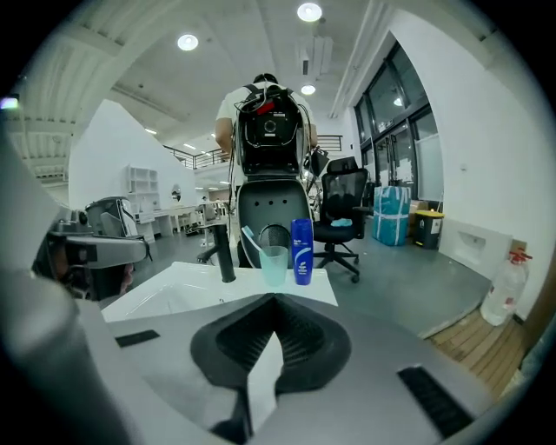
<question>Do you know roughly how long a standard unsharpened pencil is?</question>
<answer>A standard unsharpened pencil is about 19 centimetres long.</answer>
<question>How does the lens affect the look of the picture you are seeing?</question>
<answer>The view is strongly curved like a fisheye, with dark, rounded corners.</answer>
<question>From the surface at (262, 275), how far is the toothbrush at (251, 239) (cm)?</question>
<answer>13.4</answer>
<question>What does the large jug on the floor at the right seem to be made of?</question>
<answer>It seems to be made of clear plastic.</answer>
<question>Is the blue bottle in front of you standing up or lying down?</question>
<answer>Standing upright</answer>
